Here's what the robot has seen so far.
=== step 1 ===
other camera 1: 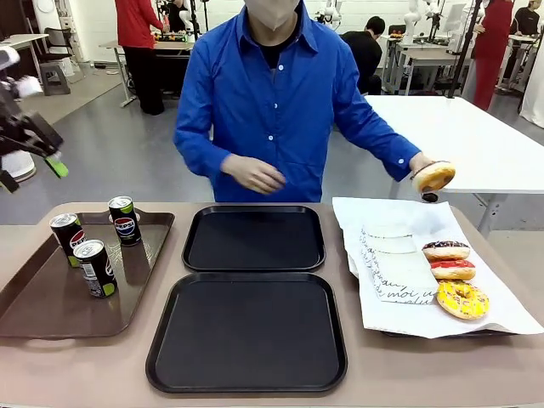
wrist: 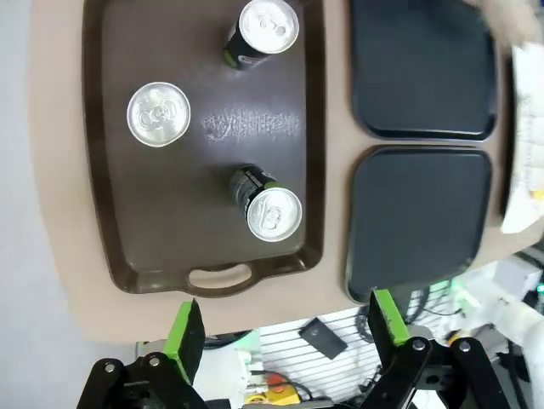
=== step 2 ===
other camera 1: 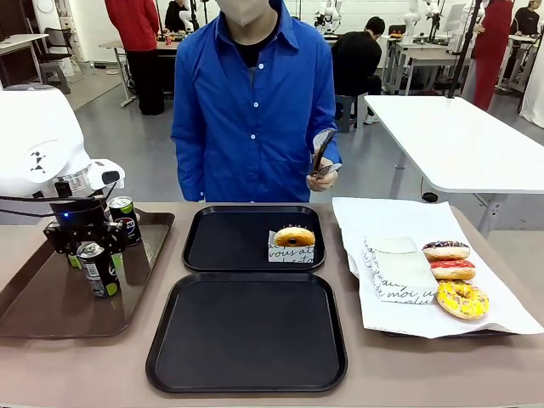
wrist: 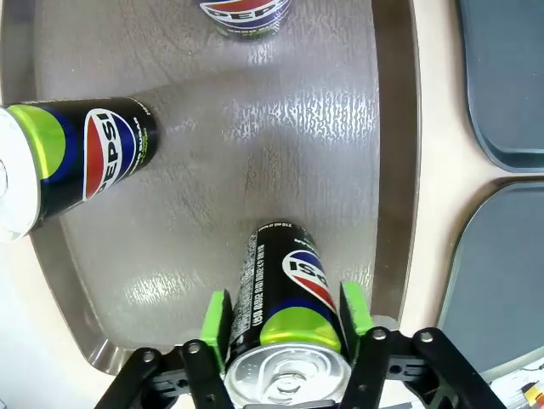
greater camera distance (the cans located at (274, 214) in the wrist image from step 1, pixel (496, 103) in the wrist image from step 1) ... pixel (496, 103) in the wrist image from step 1
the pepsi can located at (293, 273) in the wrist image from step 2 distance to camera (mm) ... 148
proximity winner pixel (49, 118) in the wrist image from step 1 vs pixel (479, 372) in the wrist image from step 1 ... pixel (479, 372) in the wrist image from step 1
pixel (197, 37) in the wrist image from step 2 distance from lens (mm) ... 169
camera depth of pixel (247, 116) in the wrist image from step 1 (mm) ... 361
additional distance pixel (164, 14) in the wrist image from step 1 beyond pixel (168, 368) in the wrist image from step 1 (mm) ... 196
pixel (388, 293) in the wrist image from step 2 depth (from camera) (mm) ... 223
